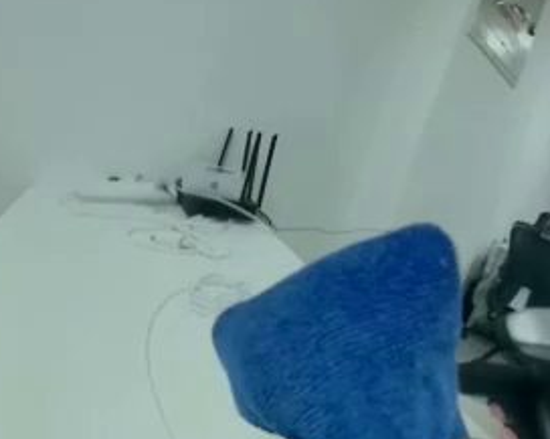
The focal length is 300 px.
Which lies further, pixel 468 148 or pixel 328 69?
pixel 468 148

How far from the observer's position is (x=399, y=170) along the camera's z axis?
1011mm

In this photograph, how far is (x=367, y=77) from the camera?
3.328ft

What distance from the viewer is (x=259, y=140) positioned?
85.0 cm

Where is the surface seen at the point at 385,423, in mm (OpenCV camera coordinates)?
(27, 53, 64)

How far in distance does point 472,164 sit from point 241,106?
3.095 ft

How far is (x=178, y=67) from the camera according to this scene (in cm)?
81.1

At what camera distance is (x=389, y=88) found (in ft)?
3.498

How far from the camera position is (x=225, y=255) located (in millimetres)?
577

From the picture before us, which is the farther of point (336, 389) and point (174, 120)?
point (174, 120)

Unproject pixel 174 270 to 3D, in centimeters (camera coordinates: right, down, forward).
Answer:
(-15.9, 7.5, 48.9)

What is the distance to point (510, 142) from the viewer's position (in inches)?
47.64

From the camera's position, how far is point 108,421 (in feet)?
0.732

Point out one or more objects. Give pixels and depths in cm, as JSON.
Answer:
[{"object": "cloth", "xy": [350, 367], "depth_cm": 7.1}]

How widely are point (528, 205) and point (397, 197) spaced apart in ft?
5.135

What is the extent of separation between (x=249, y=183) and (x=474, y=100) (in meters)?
0.895

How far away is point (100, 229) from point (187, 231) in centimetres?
16.3

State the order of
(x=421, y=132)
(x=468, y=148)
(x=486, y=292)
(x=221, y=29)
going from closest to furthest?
(x=221, y=29) → (x=421, y=132) → (x=468, y=148) → (x=486, y=292)
